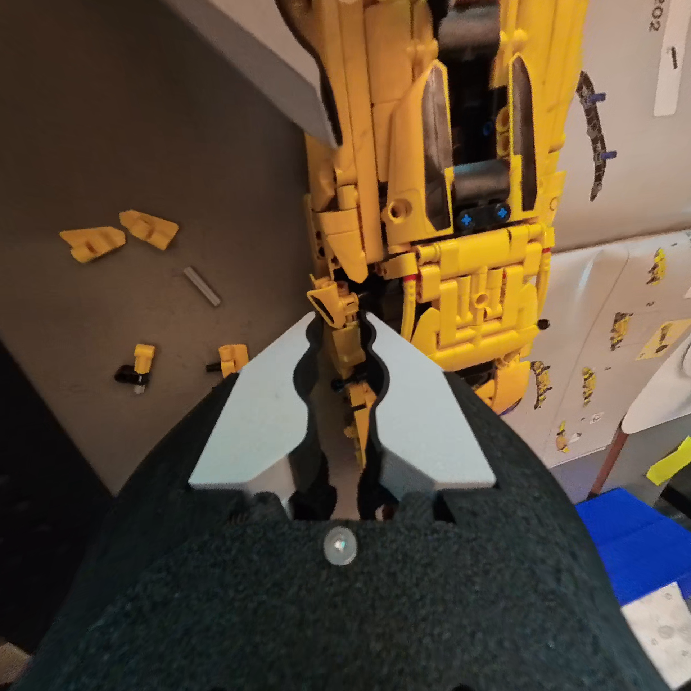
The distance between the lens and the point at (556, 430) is 12.1 inches.
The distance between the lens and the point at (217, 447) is 2.8 inches.
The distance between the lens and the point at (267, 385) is 3.5 inches.
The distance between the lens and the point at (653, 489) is 18.0 inches.
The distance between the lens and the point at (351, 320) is 5.7 inches.
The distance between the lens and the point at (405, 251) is 4.7 inches.
